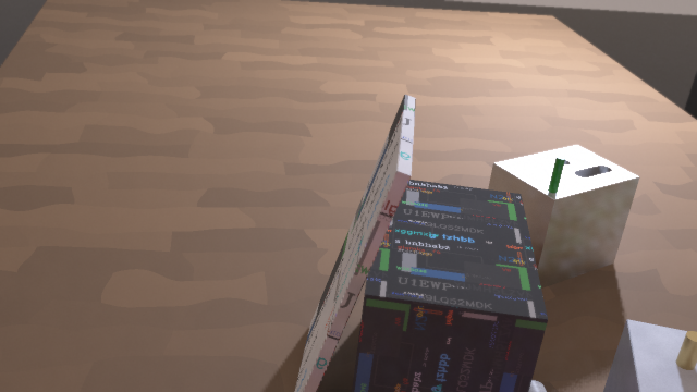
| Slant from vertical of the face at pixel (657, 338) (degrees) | 90° |
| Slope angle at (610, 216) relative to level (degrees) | 90° |
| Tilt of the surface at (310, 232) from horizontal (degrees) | 0° |
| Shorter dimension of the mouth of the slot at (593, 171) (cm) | 1.2 cm |
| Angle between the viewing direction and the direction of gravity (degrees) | 62° |
